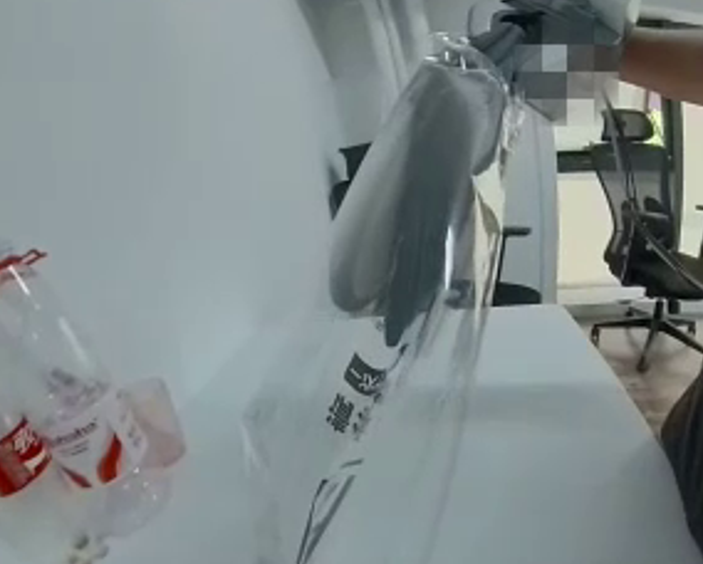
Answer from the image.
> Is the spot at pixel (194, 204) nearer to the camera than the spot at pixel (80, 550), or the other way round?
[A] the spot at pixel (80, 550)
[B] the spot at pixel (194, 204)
A
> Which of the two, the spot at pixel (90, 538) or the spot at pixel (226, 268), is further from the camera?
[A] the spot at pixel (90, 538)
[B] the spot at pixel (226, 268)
B
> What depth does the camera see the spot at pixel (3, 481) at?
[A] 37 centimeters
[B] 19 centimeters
B
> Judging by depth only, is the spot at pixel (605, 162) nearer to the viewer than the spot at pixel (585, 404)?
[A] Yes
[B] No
B
